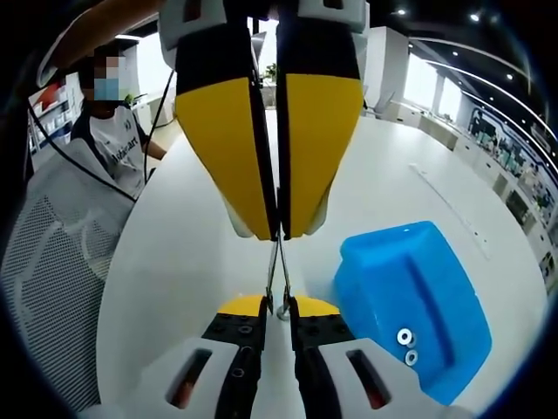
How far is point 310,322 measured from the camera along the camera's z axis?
0.074m

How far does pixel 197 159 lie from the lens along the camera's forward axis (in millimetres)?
336

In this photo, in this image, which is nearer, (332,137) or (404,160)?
(332,137)

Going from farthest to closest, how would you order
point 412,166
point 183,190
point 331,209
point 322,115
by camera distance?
point 412,166 > point 183,190 > point 331,209 > point 322,115

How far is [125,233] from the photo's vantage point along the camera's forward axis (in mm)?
188

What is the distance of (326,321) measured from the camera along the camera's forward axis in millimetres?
73

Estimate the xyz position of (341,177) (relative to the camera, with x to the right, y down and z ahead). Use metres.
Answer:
(0.102, -0.061, 0.295)

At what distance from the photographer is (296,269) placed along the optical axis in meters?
0.172

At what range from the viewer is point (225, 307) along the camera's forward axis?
0.274 ft

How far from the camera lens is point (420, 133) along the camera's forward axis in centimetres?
70.0

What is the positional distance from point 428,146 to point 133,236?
925mm

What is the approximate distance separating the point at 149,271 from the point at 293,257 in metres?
0.158

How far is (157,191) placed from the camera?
0.256 meters

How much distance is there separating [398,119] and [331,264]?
12.522 feet

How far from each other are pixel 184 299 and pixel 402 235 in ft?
0.695

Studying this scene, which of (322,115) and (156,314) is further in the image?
(156,314)

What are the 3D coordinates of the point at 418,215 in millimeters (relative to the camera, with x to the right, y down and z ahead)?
(220, 2, 235)
